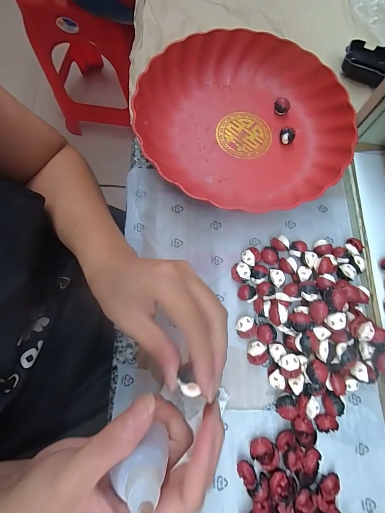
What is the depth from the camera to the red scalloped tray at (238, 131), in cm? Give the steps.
Edges: (131, 119), (355, 119)
True size across the line of sight ~ 26.6 cm
Size in pixels = 355 - 131 = 224 px
Focal length ~ 260 px
Distance = focal length * true size / size in pixels = 260 * 26.6 / 224 = 30.9 cm
